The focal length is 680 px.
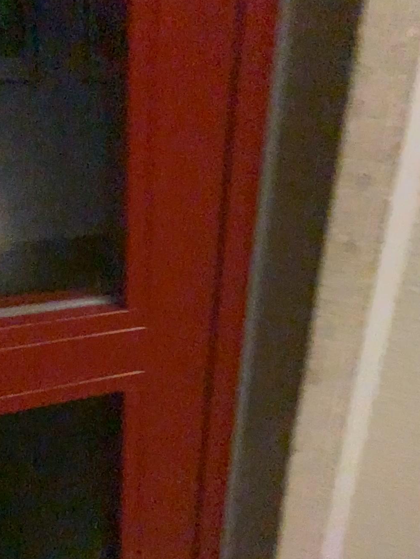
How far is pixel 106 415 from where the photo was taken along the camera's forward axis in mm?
2153

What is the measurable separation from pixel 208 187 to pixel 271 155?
0.07 meters

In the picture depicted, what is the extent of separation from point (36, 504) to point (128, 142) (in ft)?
5.06

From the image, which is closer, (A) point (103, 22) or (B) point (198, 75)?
(B) point (198, 75)

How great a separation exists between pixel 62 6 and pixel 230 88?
108 inches

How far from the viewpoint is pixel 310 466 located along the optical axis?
72 centimetres

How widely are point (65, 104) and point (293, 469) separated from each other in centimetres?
281

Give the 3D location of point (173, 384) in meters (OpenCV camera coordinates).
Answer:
(-0.04, 0.11, 0.69)

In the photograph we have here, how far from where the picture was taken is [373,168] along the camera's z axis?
1.92 ft

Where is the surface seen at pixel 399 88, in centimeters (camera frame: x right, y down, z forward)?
(16, -16, 57)

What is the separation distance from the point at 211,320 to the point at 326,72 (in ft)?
0.85

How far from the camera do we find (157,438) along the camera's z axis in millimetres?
714

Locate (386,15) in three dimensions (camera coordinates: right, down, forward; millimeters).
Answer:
(137, -205, 531)

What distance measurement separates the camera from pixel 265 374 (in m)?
0.71

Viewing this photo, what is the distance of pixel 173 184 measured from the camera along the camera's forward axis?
0.60 meters

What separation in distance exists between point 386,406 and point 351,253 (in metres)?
0.25

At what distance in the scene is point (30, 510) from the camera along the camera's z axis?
185 cm

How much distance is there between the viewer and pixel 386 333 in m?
0.72

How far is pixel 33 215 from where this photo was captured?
3.37 m
